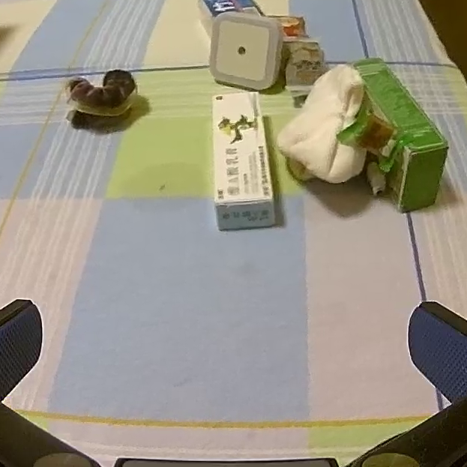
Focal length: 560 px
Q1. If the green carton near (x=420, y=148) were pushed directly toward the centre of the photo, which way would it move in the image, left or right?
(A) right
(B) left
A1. (B) left

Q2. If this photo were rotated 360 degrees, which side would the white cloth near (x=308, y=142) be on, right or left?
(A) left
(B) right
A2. (B) right

